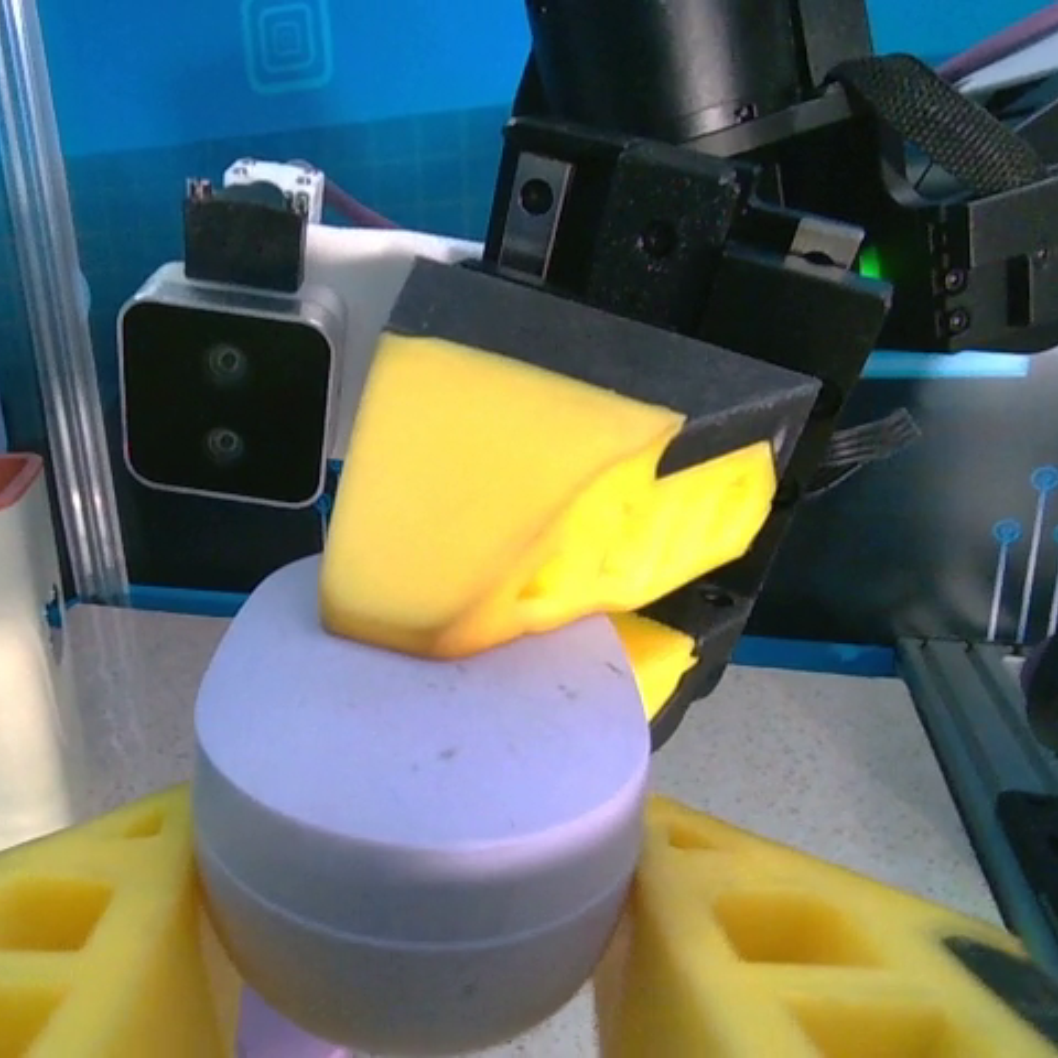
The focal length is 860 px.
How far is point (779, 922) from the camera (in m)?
0.07
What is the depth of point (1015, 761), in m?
0.49
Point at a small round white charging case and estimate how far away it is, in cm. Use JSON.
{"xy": [417, 827], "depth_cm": 6.0}
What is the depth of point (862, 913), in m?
0.06
